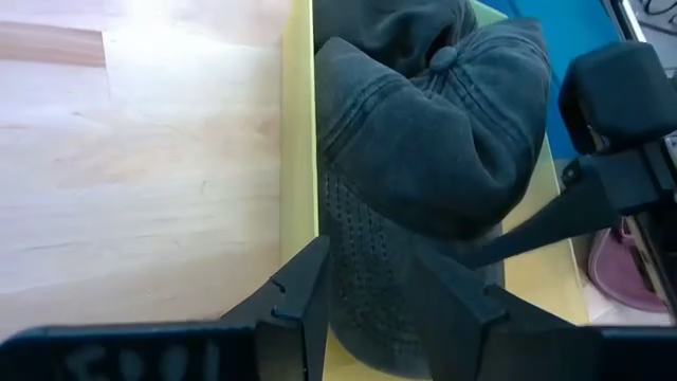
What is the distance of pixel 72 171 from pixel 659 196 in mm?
248

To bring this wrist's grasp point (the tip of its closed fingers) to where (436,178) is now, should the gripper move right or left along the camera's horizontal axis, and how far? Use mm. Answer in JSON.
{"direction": "right", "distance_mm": 36}

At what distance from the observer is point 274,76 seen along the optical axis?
22.8cm

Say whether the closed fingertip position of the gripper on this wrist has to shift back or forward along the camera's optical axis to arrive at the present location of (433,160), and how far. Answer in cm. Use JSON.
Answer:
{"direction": "forward", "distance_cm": 5.5}

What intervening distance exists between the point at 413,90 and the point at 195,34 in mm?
139

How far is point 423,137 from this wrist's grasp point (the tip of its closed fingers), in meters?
0.079

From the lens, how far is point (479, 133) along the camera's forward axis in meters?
0.173

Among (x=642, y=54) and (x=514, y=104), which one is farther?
(x=514, y=104)

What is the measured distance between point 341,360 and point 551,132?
26.6cm

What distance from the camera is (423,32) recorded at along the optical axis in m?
0.205

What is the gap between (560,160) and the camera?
30.8cm

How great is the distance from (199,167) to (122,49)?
0.255 ft

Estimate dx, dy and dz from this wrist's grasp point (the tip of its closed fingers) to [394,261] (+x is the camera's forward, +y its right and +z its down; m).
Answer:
(0.061, 0.016, 0.015)

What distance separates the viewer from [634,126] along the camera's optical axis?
0.122 m

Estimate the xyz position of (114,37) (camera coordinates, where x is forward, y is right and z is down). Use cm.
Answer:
(18.6, -12.5, -8.6)

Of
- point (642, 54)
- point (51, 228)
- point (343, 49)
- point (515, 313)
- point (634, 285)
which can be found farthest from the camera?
point (634, 285)

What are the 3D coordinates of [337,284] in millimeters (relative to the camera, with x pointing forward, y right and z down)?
(172, -2, 45)

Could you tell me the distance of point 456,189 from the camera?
0.539 feet

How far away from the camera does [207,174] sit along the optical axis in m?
0.190

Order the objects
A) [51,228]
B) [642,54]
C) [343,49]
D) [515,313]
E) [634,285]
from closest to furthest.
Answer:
[515,313], [642,54], [51,228], [343,49], [634,285]

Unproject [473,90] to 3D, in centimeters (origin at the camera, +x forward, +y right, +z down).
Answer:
(18.0, 7.0, -5.5)

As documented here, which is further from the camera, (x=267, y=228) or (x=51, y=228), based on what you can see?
(x=267, y=228)

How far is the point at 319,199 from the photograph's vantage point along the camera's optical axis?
17.5 centimetres

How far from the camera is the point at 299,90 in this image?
0.603ft

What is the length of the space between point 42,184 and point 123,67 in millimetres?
73

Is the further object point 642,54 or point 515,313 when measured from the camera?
point 642,54

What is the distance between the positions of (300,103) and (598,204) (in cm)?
14.0
